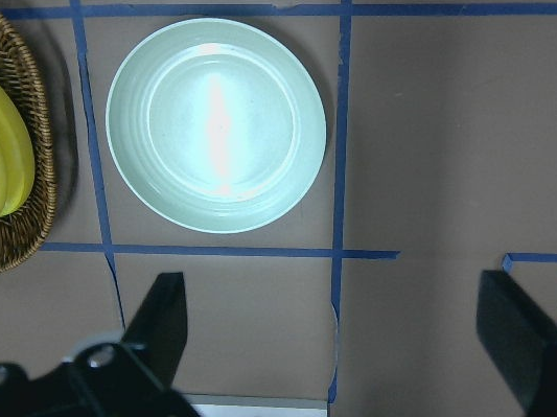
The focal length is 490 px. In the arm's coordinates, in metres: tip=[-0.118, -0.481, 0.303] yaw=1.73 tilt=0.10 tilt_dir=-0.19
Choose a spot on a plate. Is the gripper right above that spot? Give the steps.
Plate: at (216, 134)
Where the gripper would land: (326, 108)
Offset right in the picture ≈ -0.102 m
Offset up in the picture ≈ -0.022 m
Picture right, in the arm's axes = (cos(yaw), sin(yaw)) = (cos(1.73), sin(1.73)) = (-0.159, 0.987)
Picture up, in the arm's axes = (-sin(yaw), cos(yaw)) = (-0.987, -0.159)
Move = offset right × picture right + offset up × picture up = -0.102 × (-0.159, 0.987) + (-0.022) × (-0.987, -0.159) = (0.038, -0.097) m
Target = tip + move = (-0.118, -0.481) + (0.038, -0.097) = (-0.080, -0.578) m
Distance to move = √(0.038² + (-0.097)²) = 0.104 m
Lined up (within 0.02 m)? 0.104 ≥ 0.02, so no
